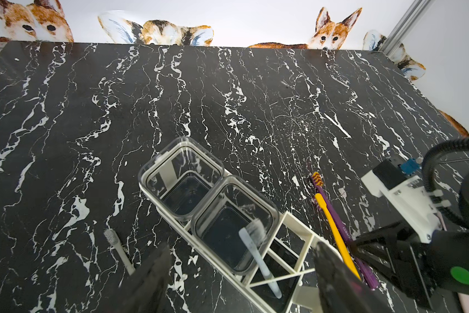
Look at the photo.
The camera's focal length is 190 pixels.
The distance from the fingertips to the pale toothbrush located at (259, 258) is 86 mm.
